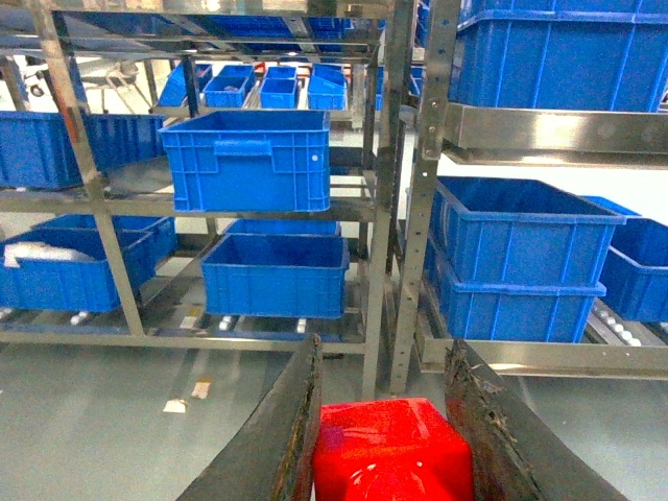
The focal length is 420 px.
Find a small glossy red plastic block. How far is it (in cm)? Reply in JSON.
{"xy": [388, 449], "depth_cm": 8.3}
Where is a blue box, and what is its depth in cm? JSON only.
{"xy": [518, 232], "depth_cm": 91.6}
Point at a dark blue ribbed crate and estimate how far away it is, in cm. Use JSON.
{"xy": [70, 286], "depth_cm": 122.7}
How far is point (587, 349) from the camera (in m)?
1.024
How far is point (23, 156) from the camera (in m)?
0.977
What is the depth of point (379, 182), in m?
0.909
